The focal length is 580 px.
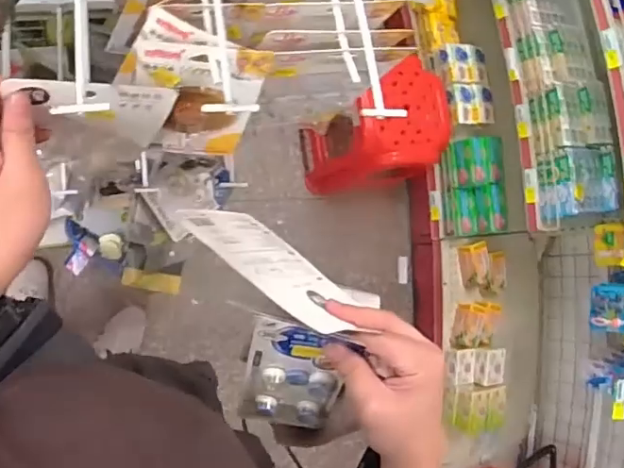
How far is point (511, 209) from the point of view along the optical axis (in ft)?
5.467

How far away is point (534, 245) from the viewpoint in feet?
5.925

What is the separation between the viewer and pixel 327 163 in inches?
62.38

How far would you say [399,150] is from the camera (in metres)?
1.473

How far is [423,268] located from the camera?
176.9cm

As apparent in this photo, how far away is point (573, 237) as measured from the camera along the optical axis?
168.6 cm

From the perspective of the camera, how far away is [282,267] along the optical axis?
0.487 metres

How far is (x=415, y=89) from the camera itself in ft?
4.783

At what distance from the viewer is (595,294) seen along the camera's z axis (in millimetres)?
1313
